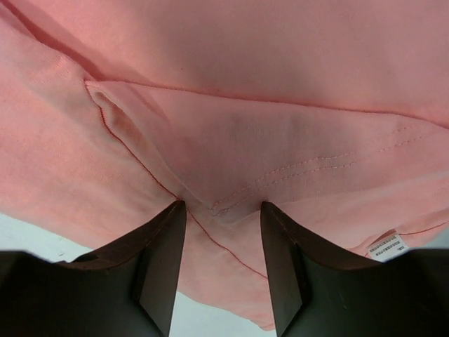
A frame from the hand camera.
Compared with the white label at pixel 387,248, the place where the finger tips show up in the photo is higher.
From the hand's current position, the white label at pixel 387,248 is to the right.
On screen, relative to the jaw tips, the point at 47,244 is lower.
